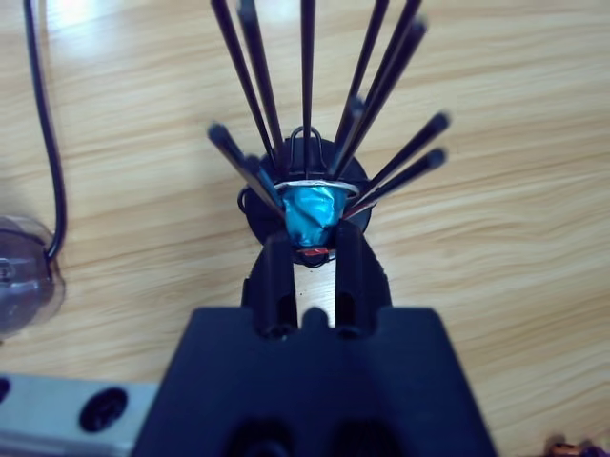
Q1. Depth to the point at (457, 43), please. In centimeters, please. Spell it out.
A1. twenty-six centimetres

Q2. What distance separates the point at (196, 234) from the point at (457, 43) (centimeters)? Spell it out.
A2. thirty centimetres

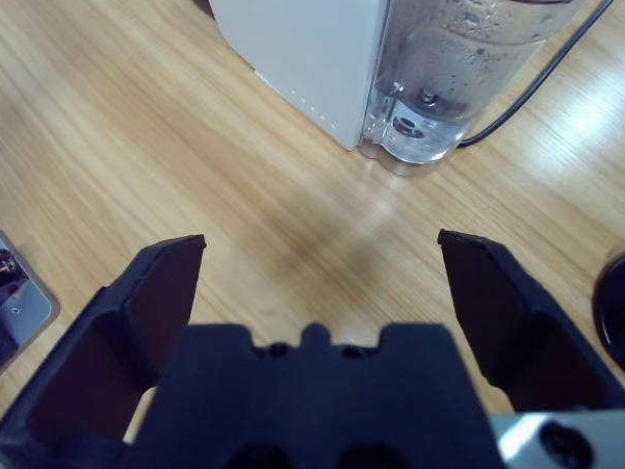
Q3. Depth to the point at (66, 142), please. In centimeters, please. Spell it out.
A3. thirty centimetres

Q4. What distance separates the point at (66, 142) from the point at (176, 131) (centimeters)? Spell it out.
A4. eleven centimetres

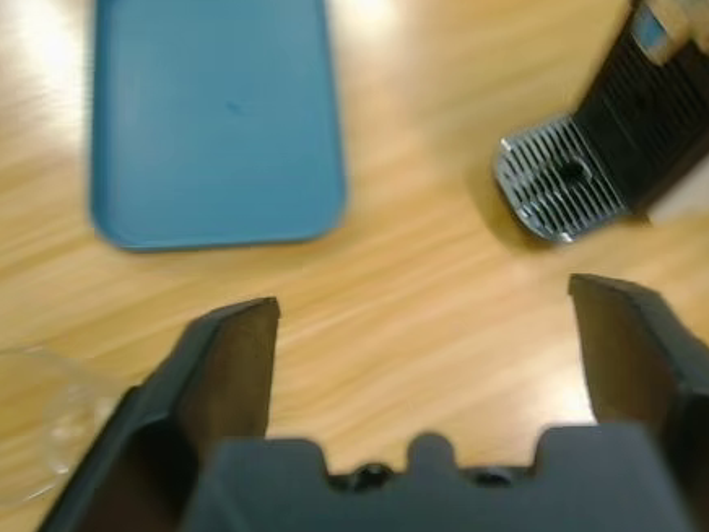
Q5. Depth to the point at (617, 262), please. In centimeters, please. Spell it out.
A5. thirty-two centimetres

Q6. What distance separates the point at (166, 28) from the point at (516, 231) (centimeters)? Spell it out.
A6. twenty-nine centimetres

